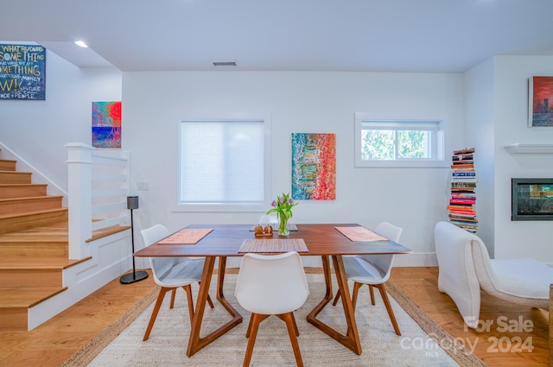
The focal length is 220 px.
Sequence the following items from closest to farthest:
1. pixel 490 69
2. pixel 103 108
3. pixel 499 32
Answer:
1. pixel 499 32
2. pixel 490 69
3. pixel 103 108

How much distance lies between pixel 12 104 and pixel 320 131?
4.91 metres

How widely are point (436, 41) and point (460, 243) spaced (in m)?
2.18

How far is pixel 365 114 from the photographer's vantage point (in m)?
3.14

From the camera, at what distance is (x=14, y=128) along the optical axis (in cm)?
351

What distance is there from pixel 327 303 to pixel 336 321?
205mm

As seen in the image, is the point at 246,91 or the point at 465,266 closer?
the point at 465,266

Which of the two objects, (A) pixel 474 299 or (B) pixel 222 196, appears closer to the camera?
(A) pixel 474 299

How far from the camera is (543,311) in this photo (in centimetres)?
207

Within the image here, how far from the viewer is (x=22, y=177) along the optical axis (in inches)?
132

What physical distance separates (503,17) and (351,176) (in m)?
2.12

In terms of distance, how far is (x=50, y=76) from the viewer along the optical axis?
352 cm

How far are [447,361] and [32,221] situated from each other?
181 inches

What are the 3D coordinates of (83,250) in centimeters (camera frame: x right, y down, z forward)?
(-205, 72, 232)

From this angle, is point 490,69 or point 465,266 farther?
point 490,69

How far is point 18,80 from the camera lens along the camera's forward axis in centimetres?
350

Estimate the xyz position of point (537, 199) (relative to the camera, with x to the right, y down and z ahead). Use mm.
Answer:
(3302, 196, 2754)

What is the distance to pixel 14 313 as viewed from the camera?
1783 millimetres

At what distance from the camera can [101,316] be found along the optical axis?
6.52 feet

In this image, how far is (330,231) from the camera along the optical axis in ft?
6.81

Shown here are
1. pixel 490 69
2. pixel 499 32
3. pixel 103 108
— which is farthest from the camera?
pixel 103 108

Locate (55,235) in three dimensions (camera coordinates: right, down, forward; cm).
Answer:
(-253, 59, 250)

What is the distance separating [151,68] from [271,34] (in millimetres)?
1836
